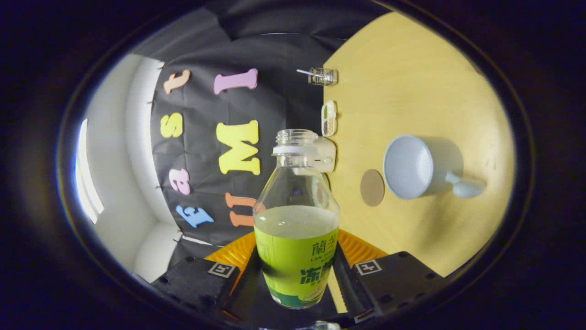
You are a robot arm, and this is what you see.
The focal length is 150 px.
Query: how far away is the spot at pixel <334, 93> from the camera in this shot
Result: approx. 0.602 m
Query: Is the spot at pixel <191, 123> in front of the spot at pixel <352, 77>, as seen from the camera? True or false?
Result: false
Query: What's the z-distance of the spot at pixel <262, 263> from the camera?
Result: approx. 0.090 m
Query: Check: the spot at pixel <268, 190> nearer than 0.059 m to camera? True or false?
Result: false
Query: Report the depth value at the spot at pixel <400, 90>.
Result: approx. 0.220 m
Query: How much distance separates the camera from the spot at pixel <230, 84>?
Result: approx. 0.697 m
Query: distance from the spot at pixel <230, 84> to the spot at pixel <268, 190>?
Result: approx. 0.944 m
